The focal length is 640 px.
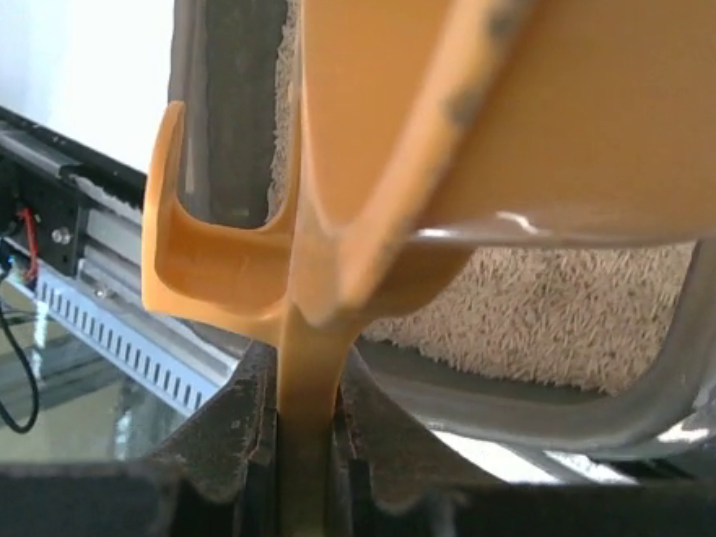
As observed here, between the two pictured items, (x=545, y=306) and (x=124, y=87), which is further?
(x=124, y=87)

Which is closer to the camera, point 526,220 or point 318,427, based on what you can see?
point 526,220

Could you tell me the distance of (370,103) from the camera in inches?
3.35

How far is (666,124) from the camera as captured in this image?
7.1 centimetres

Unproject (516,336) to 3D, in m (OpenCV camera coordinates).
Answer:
(0.073, 0.031, 0.300)

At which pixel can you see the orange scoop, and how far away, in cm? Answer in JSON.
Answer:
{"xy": [568, 74], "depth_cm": 6.9}

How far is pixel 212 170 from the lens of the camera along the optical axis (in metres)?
0.333

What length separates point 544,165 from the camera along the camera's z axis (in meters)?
0.074

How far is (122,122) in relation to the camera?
438 millimetres

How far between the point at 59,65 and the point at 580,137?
0.486 metres

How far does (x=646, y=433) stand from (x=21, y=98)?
500mm

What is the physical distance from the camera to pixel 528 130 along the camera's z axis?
0.236 feet

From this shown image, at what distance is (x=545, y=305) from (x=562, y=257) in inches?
0.89

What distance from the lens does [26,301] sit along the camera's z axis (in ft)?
1.772

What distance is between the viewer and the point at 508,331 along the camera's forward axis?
0.989 ft

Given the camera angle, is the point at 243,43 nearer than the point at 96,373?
Yes

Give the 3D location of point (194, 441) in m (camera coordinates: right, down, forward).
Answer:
(-0.023, 0.024, 0.087)
